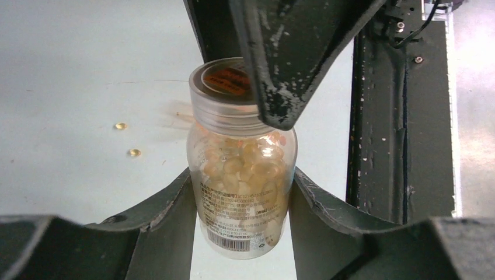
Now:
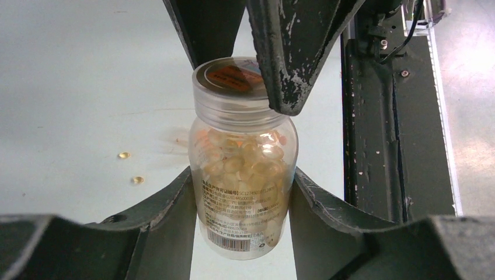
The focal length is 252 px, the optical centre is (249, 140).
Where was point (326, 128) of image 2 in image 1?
[333, 111]
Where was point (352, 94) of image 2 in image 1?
[363, 78]
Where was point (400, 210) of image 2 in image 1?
[401, 199]
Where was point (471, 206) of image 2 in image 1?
[471, 198]
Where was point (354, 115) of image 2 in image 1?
[362, 100]
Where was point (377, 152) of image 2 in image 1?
[384, 139]
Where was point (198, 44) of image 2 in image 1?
moved
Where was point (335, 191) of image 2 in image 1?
[338, 178]
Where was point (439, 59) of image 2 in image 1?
[455, 47]
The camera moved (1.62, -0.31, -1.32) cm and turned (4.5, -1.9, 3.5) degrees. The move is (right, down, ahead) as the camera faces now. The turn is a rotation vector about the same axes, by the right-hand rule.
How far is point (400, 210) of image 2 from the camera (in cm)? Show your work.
Match in image 1: (401, 199)
Lens distortion: small
With the camera's turn undone = (401, 199) rotated by (-4.5, 1.9, -3.5) degrees = (420, 212)
Disparity in x = 420 − 400 = 20 px
Pixels from centre = 420 − 249 = 171 px
Depth = (focal length × move right − pixels from centre × move ahead) / disparity = (252 × 1.62 − 171 × (-1.32)) / 20 = (408.24 − (-225.72)) / 20 = 633.96 / 20 = 31.7 cm
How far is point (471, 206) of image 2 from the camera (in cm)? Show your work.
Match in image 1: (471, 198)
Lens distortion: small
With the camera's turn undone = (471, 198) rotated by (-4.5, 1.9, -3.5) degrees = (495, 207)
Disparity in x = 495 − 471 = 24 px
Pixels from centre = 495 − 249 = 246 px
Depth = (focal length × move right − pixels from centre × move ahead) / disparity = (252 × 1.62 − 246 × (-1.32)) / 24 = (408.24 − (-324.72)) / 24 = 732.96 / 24 = 30.5 cm
